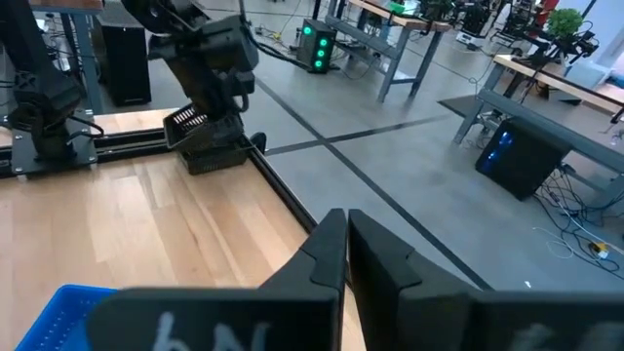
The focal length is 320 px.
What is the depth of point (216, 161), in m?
0.68
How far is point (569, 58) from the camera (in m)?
2.50
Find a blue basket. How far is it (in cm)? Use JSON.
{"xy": [57, 332], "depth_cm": 35.5}
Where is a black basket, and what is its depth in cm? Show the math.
Pixel: (215, 159)
Edge pixels: (185, 163), (245, 155)
Apparent span = sqrt((245 - 185)^2 + (163 - 155)^2) = 61 px
Actual span: about 13.4 cm
Depth = focal length * actual span / apparent span = 320 * 13.4 / 61 = 70.3 cm
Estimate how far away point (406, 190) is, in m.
2.31
